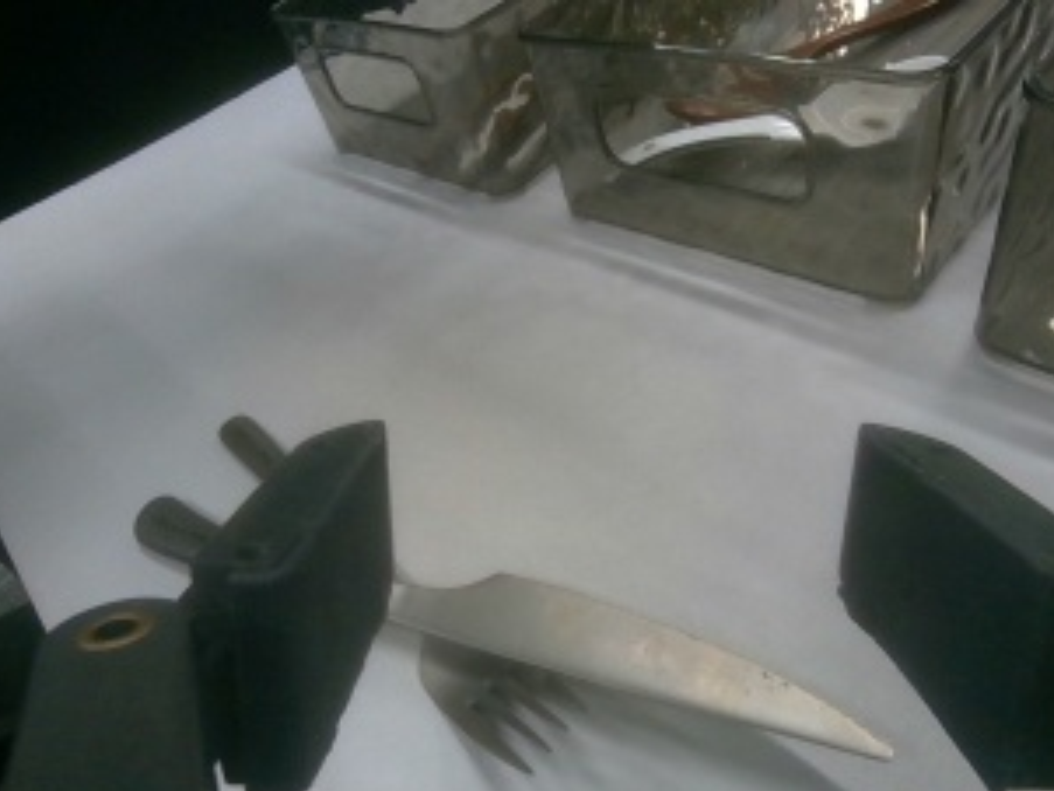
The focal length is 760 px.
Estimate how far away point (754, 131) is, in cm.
23.2
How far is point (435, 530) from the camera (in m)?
0.227
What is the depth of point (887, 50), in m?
0.356
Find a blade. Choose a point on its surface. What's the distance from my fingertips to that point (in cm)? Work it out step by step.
Where the fingertips would meet: pixel (609, 465), depth ~ 11.2 cm
Blade: pixel (541, 624), depth ~ 18.0 cm
Forward = object depth - fingertip depth = 18.0 - 11.2 = 6.8 cm
Right of the fingertips ~ -1.1 cm
Down from the fingertips ~ 4.2 cm
Straight-line distance = sqrt(forward**2 + right**2 + down**2) = sqrt(6.8**2 + (-1.1)**2 + 4.2**2) = 8.1 cm
